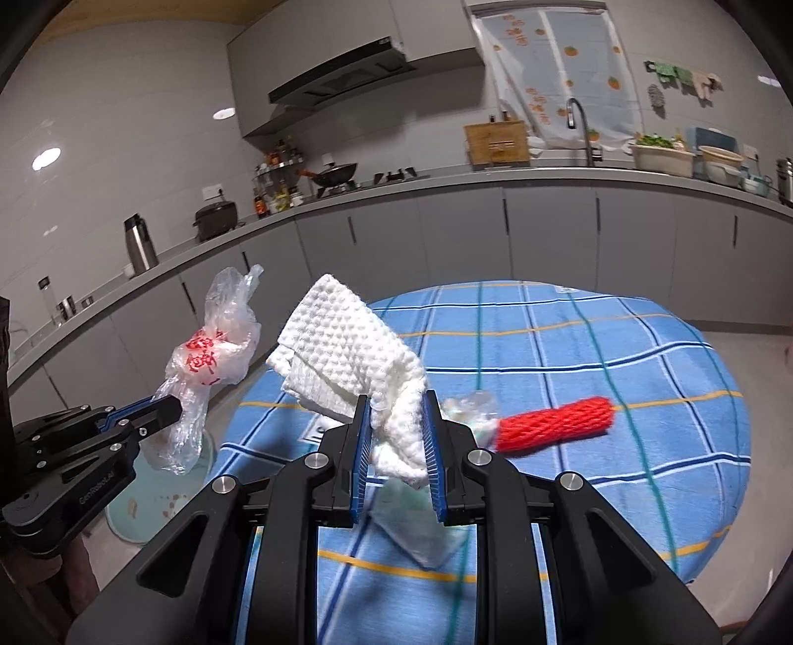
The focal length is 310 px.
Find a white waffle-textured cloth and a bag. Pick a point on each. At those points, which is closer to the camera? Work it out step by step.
White waffle-textured cloth: pixel (337, 352), depth ≈ 12.7 cm
Bag: pixel (218, 352), depth ≈ 17.7 cm
Comparison: 12.7 < 17.7
Closer: white waffle-textured cloth
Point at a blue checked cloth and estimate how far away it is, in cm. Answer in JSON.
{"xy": [595, 337], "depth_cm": 32.9}
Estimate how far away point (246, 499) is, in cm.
6.5
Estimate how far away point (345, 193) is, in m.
1.555
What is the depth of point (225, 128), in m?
1.699
